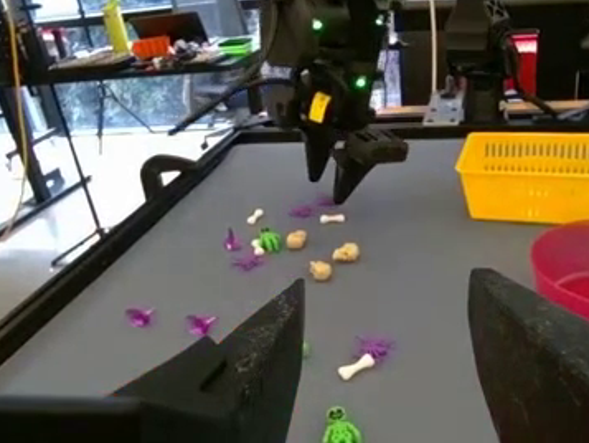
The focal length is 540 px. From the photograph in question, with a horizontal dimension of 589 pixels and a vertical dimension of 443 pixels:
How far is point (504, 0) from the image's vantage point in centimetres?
100.7

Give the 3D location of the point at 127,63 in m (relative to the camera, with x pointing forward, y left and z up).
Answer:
(2.191, 0.673, 0.640)

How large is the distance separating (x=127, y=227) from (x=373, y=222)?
0.851 ft

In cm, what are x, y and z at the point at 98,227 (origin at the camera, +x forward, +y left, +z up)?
(264.5, 94.4, -2.6)

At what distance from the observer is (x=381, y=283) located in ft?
1.47

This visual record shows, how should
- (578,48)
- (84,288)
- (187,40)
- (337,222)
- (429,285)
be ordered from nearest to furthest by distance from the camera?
(429,285) → (84,288) → (337,222) → (578,48) → (187,40)

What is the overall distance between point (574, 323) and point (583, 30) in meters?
1.07

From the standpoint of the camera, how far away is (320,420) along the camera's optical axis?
0.33 meters

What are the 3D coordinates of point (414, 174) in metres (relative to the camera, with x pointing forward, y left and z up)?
(0.641, -0.147, 0.057)

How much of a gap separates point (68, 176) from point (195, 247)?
3.06m

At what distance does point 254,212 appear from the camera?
23.56 inches

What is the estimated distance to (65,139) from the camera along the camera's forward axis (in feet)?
11.48

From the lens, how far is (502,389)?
0.285 ft

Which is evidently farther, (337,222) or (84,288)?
(337,222)

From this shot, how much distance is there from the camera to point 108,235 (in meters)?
0.56

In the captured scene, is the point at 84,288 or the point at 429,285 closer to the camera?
the point at 429,285

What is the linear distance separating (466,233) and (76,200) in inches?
112.55

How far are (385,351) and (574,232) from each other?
7.07 inches

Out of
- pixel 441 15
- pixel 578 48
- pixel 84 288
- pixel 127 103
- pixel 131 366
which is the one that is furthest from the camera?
pixel 127 103

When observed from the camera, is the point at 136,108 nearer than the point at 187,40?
No

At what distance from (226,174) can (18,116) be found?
91.31 inches

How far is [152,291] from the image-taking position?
48.4cm

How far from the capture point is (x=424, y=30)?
113.2 centimetres
